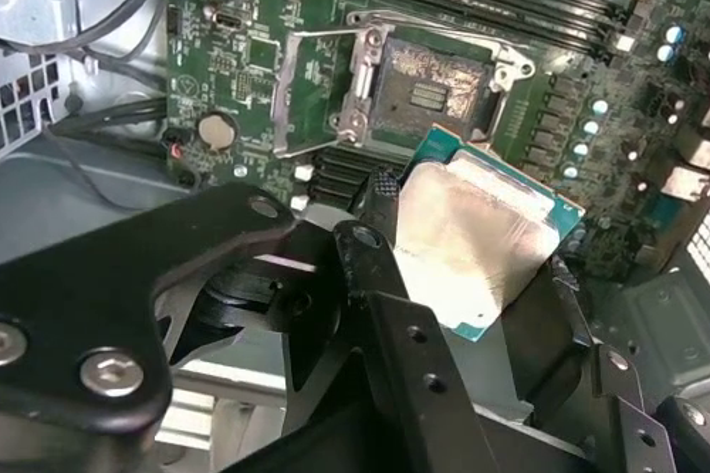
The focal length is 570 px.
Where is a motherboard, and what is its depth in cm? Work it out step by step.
Location: (564, 53)
Edge pixels: (169, 107), (706, 107)
Apparent size = 706 - 169 = 537 px
True size ≈ 30.0 cm
Depth = focal length * true size / apparent size = 570 * 30.0 / 537 = 31.8 cm
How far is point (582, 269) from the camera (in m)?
0.373
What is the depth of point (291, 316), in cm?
10.9
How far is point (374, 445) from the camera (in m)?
0.074
